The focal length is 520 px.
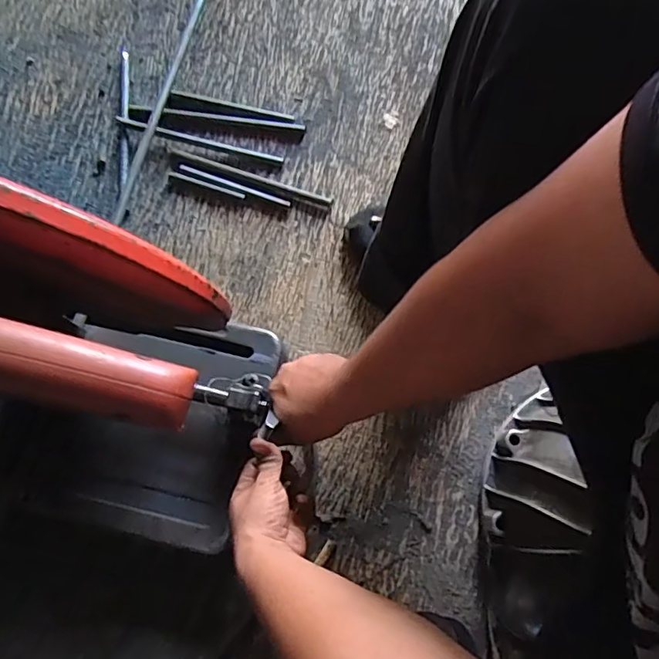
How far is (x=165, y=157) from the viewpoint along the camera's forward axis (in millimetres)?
729

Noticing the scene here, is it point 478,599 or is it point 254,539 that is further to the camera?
point 478,599

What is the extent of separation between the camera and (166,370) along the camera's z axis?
271 millimetres

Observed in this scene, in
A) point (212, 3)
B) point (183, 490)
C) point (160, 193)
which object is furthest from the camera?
point (212, 3)

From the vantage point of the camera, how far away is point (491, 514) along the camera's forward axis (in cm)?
59.2

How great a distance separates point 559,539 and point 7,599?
0.600 metres

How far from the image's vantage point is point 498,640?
1.895ft

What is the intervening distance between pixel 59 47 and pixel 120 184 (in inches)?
10.19

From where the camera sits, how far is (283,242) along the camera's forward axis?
27.82 inches

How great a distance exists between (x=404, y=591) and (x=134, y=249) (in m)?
0.490

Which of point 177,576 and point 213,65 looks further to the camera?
point 213,65

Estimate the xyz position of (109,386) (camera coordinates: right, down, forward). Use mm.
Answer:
(-107, 28, 252)

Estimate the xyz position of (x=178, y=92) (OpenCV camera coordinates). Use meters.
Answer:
(-0.221, -0.347, 0.754)

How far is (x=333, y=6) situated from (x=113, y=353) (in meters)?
0.752

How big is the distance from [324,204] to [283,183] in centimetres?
6.5

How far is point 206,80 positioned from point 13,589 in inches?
27.97

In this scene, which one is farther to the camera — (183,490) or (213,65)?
(213,65)

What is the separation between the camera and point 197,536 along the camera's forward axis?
54.4 centimetres

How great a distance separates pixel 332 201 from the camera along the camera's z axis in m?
0.718

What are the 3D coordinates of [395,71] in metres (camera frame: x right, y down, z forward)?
(0.099, -0.388, 0.776)

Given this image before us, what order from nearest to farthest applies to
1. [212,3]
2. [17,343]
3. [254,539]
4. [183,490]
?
1. [17,343]
2. [254,539]
3. [183,490]
4. [212,3]

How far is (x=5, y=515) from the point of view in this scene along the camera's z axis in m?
0.540

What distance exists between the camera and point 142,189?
0.720 metres
